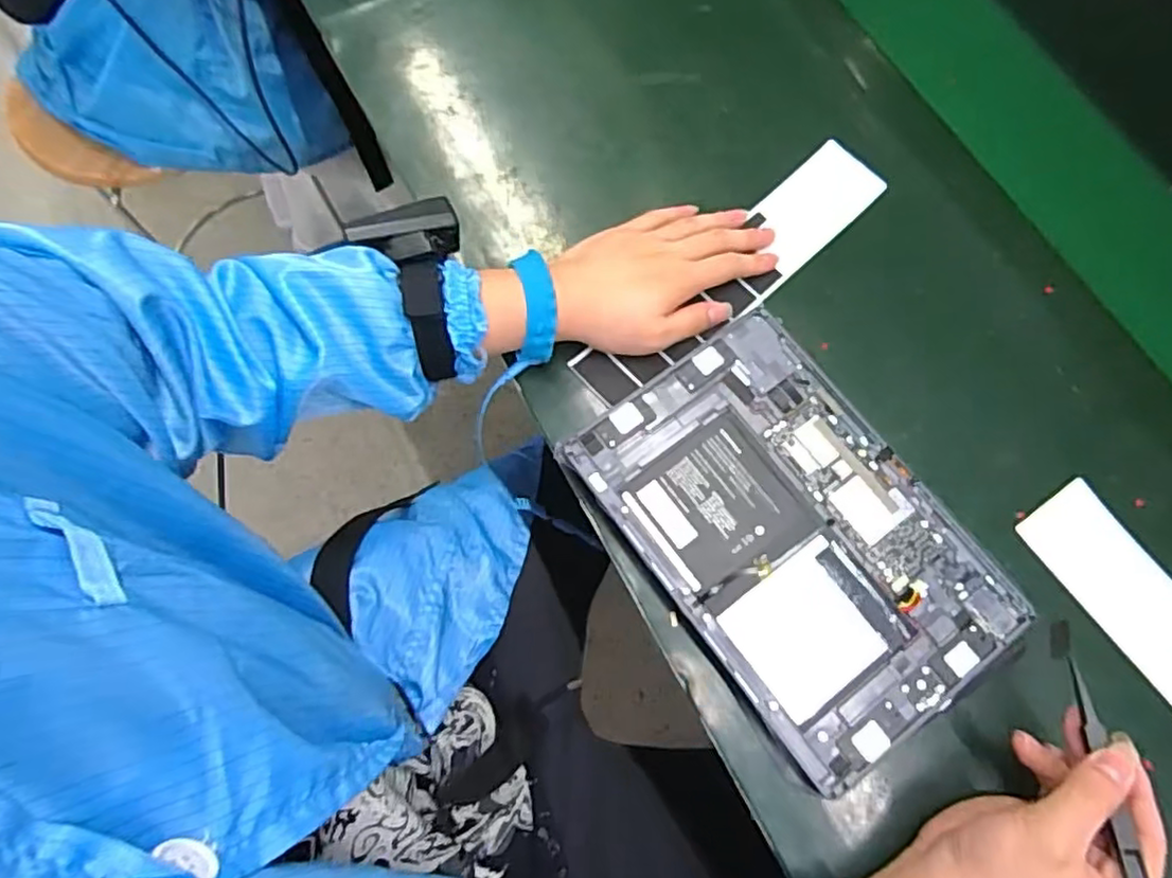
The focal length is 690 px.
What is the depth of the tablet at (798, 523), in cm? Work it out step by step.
Edges: (670, 370), (936, 715)
Actual size ≈ 27.2 cm
Size in pixels = √((936 - 670)² + (715 - 370)²) = 436 px
Depth = focal length × actual size / size in pixels = 690 × 27.2 / 436 = 43.0 cm
